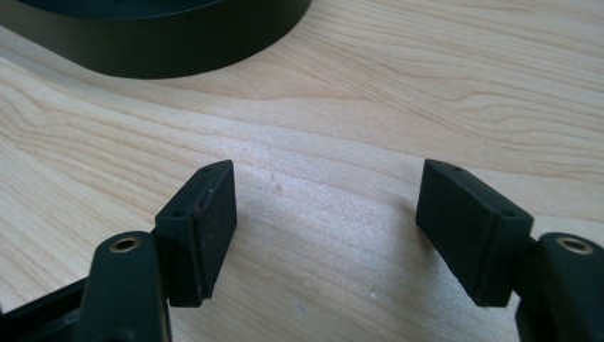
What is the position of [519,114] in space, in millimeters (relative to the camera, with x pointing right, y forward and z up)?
(90, 126, 23)

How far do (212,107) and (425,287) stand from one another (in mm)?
103

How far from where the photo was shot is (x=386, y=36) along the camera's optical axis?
14.9 cm

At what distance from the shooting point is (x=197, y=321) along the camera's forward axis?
0.091 meters

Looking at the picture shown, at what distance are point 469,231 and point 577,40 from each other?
0.143 meters

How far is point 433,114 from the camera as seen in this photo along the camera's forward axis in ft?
0.415

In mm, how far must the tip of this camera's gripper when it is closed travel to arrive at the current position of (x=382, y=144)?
29

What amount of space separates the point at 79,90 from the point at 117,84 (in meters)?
0.017

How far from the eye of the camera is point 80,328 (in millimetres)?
43

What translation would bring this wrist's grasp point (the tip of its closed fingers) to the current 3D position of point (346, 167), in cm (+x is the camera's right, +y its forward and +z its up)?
(0.8, 0.3, 0.8)

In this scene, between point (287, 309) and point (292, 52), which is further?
point (292, 52)

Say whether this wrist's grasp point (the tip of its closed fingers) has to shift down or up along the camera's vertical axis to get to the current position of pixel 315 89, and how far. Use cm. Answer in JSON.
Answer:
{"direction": "up", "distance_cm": 4.2}

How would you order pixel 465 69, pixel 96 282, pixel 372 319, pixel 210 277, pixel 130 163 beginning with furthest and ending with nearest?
pixel 465 69 → pixel 130 163 → pixel 372 319 → pixel 210 277 → pixel 96 282

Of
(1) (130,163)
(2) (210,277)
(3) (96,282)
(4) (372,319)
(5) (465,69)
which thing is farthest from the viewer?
(5) (465,69)

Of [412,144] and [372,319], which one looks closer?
[372,319]

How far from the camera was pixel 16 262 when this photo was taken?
0.328 feet

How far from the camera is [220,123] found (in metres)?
0.125

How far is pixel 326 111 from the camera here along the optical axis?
128 mm

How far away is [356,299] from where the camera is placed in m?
0.094

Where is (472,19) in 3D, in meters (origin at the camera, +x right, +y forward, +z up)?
(0.086, 0.155, 0.077)

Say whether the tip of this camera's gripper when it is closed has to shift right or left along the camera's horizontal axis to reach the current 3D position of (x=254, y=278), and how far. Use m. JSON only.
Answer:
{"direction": "left", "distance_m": 0.024}

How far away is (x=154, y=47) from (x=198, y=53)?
0.017m

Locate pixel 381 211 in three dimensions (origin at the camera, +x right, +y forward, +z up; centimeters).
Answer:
(2.7, 10.7, -1.4)

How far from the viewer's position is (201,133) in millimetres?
123

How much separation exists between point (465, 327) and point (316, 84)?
0.103m

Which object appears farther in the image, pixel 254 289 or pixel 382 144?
pixel 382 144

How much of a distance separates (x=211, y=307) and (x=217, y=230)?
0.106 feet
